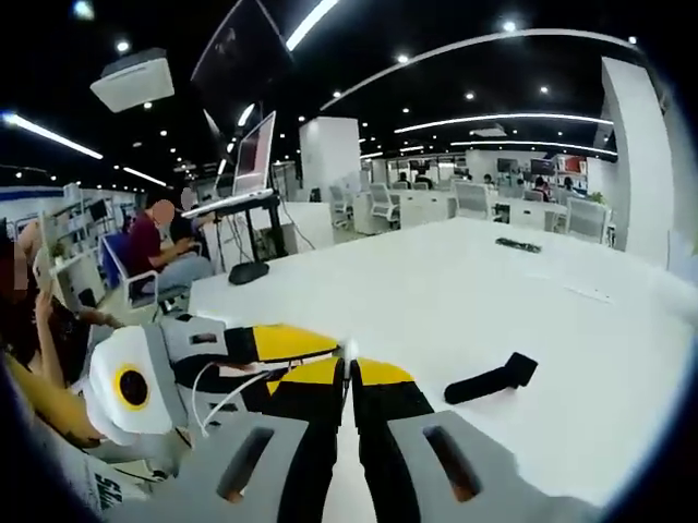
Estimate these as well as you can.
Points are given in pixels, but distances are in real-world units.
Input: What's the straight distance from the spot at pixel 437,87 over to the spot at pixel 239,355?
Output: ~454.0 cm
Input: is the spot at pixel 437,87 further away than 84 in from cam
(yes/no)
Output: Yes.
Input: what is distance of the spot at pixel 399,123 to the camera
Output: It's about 470.7 cm away.
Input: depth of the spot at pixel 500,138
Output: Approximately 417.7 cm.
